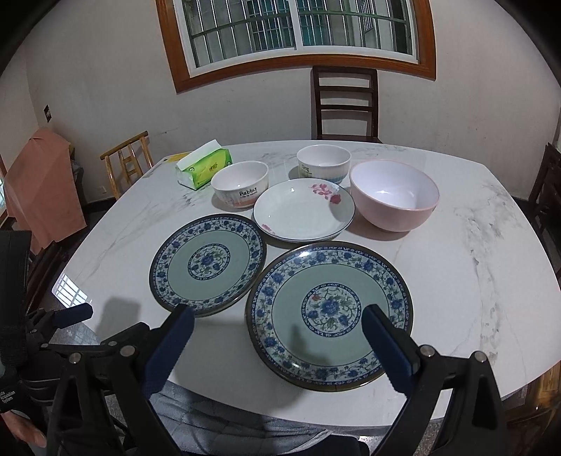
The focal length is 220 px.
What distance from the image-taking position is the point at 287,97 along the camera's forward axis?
995 millimetres

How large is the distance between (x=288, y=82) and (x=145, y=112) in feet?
3.307

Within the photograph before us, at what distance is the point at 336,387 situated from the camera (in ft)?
0.556

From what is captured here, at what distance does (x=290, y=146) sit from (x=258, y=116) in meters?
0.657

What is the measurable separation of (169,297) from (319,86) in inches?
45.39

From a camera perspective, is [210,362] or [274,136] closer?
[210,362]

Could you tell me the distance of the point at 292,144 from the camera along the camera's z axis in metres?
0.634

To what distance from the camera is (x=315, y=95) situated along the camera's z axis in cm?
96.2

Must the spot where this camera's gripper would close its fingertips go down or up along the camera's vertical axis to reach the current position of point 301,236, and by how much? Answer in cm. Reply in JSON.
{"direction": "up", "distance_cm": 4.6}

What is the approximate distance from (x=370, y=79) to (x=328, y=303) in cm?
117.7

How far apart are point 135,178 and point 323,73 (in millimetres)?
1465

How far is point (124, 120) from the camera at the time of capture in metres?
1.141

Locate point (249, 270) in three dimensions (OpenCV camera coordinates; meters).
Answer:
(-0.039, 0.038, 0.300)

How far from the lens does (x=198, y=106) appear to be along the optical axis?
1080 millimetres

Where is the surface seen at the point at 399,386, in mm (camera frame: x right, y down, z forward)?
(50, 58, 62)

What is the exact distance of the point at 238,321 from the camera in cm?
26.0

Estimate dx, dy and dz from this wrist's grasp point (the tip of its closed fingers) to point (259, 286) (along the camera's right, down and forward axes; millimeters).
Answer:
(-22, 18, 139)

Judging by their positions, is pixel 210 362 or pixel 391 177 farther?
pixel 391 177

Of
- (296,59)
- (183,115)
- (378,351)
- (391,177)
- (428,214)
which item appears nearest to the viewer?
(378,351)

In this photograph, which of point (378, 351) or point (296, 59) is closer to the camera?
point (378, 351)

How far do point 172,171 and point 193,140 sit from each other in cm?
77.2

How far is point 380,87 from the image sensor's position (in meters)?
0.833

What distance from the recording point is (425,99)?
792 mm

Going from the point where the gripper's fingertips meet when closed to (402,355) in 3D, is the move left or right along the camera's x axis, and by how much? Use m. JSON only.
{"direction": "right", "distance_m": 0.048}

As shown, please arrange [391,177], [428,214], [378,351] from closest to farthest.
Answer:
[378,351], [428,214], [391,177]

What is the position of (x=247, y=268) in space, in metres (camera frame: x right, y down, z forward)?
(-0.042, 0.037, 0.304)

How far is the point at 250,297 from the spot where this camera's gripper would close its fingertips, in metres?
0.133
